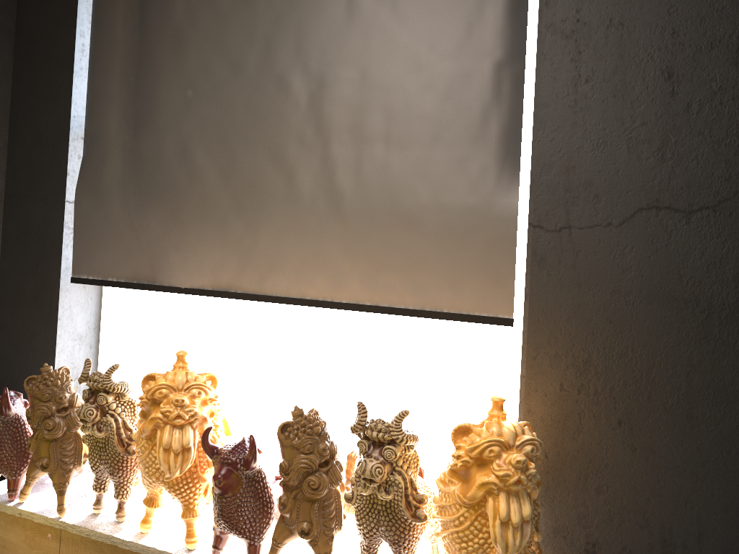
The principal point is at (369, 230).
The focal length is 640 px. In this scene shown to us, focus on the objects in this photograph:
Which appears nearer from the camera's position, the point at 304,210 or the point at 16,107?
the point at 304,210

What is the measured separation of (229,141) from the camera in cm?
284

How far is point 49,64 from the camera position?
10.8 ft

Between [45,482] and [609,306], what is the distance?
230 centimetres

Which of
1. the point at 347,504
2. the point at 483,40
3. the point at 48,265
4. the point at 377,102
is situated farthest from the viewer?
the point at 48,265

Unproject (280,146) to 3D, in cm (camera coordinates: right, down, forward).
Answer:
(-38, -36, 274)

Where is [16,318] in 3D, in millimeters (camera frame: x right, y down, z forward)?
(-1827, 454, 3302)

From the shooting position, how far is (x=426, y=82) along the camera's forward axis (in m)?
2.50

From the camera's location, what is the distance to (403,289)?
2504 millimetres

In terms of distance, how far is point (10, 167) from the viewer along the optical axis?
3360 mm

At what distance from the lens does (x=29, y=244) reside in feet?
10.8

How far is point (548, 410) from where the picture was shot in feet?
6.78

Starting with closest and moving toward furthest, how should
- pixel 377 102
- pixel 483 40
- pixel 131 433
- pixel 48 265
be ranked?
pixel 131 433
pixel 483 40
pixel 377 102
pixel 48 265

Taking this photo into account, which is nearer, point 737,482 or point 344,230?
point 737,482

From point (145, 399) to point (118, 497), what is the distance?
1.53 feet

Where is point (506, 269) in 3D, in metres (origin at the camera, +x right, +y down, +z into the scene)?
(0.50, 0.14, 2.35)

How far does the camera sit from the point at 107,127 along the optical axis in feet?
10.2

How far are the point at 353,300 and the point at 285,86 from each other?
0.96 meters

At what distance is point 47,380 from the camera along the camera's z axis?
7.70 ft

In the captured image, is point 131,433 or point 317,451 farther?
point 131,433

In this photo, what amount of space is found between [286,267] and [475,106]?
1.02 m

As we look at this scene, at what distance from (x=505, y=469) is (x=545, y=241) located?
2.54ft

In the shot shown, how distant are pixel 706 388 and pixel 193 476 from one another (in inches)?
64.3
